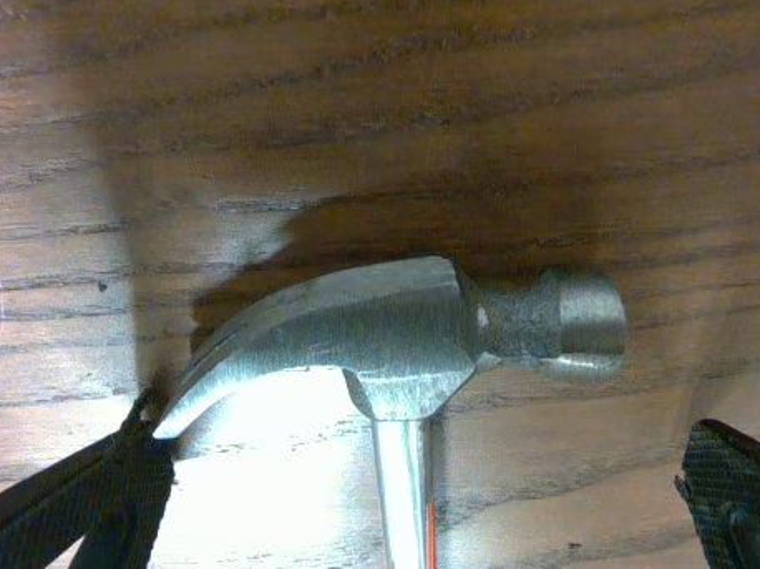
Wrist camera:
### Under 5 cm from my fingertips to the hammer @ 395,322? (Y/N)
Y

